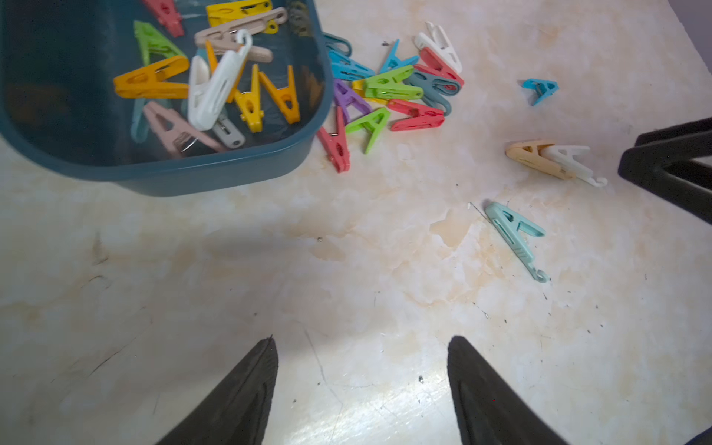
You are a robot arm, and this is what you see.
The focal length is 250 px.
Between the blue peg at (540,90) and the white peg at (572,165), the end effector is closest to the white peg.
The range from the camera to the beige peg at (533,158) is 25.3 centimetres.
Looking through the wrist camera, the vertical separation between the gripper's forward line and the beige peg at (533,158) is 2.2 centimetres up.
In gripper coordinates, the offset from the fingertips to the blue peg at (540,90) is 21.8 centimetres right, 7.9 centimetres up and 26.5 centimetres forward.
